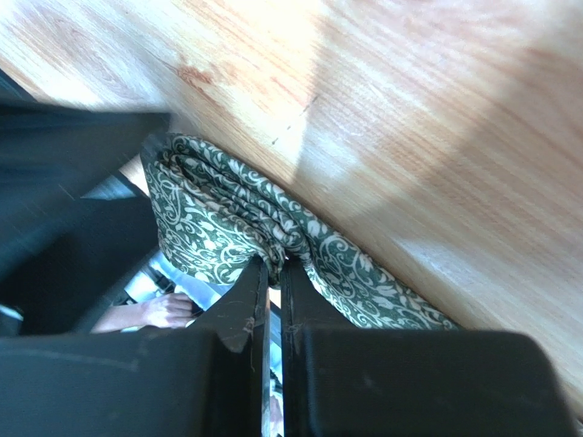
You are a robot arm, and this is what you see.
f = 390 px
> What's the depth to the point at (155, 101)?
15 centimetres
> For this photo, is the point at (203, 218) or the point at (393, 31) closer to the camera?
the point at (393, 31)
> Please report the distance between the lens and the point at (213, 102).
12 centimetres
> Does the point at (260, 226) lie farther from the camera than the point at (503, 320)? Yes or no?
yes
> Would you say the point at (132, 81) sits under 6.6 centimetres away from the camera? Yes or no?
no
